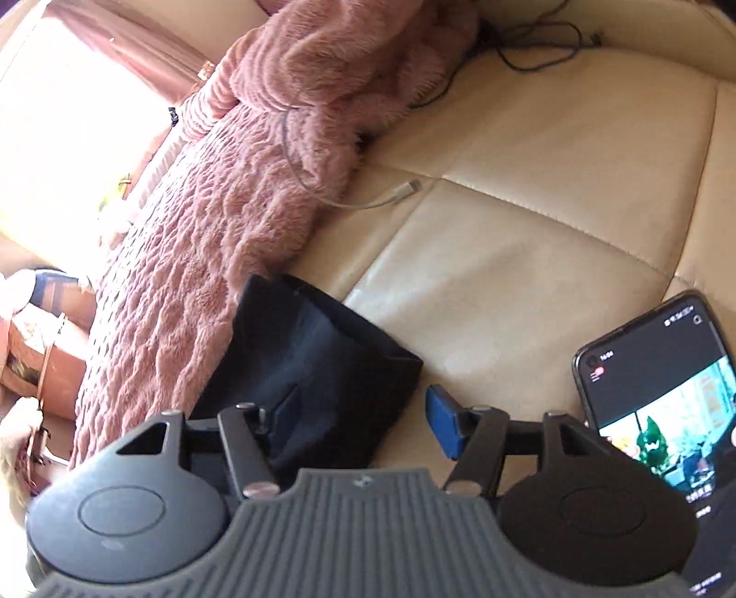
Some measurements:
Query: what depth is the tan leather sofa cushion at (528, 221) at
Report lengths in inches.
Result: The depth is 7.1 in.
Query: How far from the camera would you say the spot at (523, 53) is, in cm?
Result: Maybe 24.8 cm.
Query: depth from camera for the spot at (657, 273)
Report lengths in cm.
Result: Approximately 12.0 cm.
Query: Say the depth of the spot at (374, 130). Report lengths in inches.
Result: The spot at (374, 130) sits about 12.5 in away.
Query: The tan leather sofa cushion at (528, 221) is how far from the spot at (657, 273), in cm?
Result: I get 8.3 cm.
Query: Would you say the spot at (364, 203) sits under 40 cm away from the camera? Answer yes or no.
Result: yes
